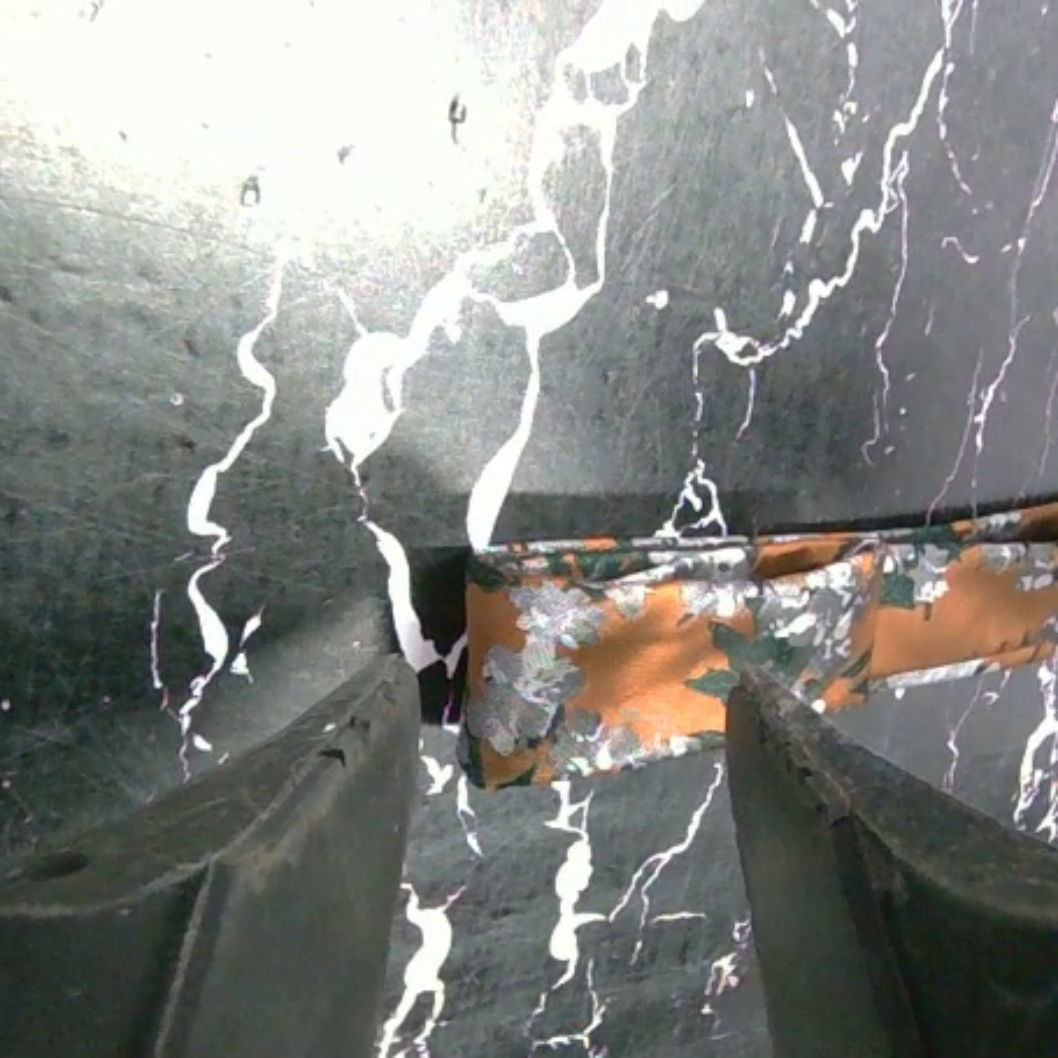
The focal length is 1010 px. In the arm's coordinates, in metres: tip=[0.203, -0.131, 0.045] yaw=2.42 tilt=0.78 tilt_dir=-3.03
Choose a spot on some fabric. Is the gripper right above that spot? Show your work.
Fabric: pixel (619, 628)
Going straight down, the gripper lands at: (535, 661)
Offset right in the image ≈ 0.015 m
Offset up in the image ≈ 0.003 m
Image right, in the arm's axes = (cos(yaw), sin(yaw)) = (cos(2.42), sin(2.42)) = (-0.751, 0.661)
Image up, in the arm's axes = (-sin(yaw), cos(yaw)) = (-0.661, -0.751)
Move = offset right × image right + offset up × image up = 0.015 × (-0.751, 0.661) + 0.003 × (-0.661, -0.751) = (-0.013, 0.008) m
New position = tip + move = (0.203, -0.131) + (-0.013, 0.008) = (0.190, -0.123) m
Length of the move = √((-0.013)² + 0.008²) = 0.015 m
Lined up (within 0.02 m)? 0.015 < 0.02, so yes
